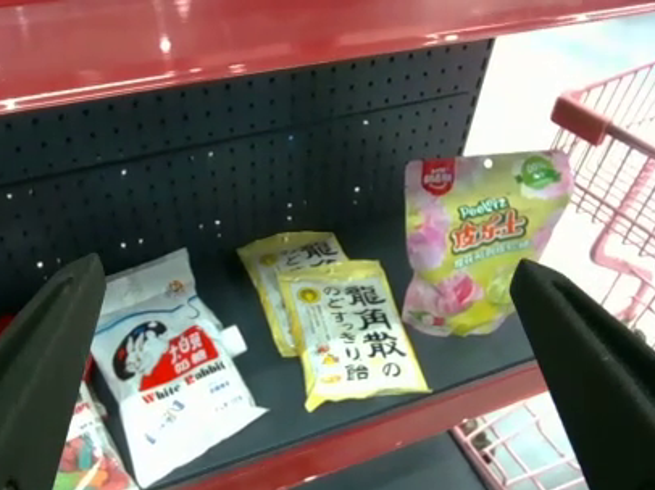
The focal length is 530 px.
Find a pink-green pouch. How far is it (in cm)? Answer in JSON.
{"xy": [484, 242], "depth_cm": 54.6}
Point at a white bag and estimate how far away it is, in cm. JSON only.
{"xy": [166, 379], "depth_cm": 52.6}
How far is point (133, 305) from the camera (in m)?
0.575
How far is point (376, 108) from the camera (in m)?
0.648
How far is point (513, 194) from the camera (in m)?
0.525
